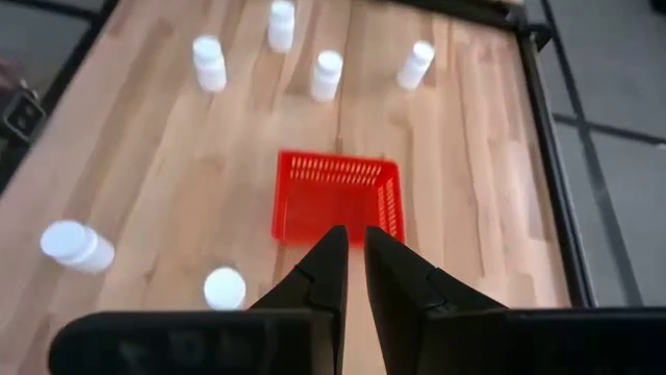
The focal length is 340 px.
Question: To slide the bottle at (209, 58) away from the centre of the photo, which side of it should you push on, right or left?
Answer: Right.

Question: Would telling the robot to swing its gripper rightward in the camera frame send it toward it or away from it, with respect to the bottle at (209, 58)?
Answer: Away from it.

